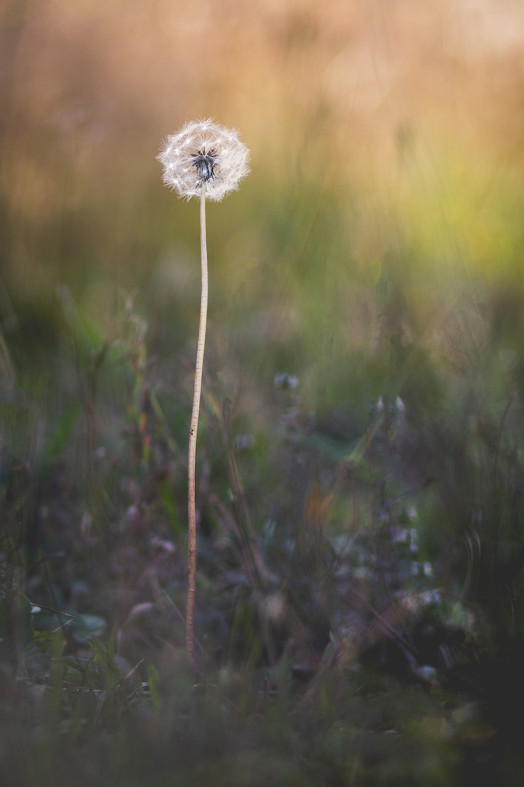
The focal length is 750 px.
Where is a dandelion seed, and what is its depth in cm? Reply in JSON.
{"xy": [204, 179], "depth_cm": 32.0}
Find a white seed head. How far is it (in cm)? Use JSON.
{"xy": [204, 160], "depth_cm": 32.5}
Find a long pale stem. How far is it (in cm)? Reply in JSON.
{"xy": [193, 454], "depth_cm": 30.2}
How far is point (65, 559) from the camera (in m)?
0.452
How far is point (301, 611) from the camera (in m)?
0.386
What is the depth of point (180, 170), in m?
0.331
